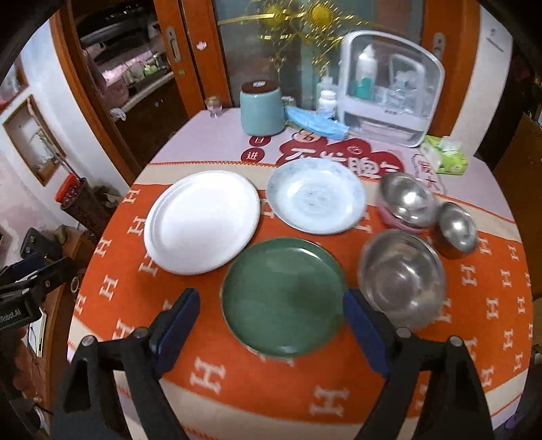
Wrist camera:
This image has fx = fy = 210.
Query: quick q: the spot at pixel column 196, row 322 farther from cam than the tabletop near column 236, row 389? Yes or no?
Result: Yes
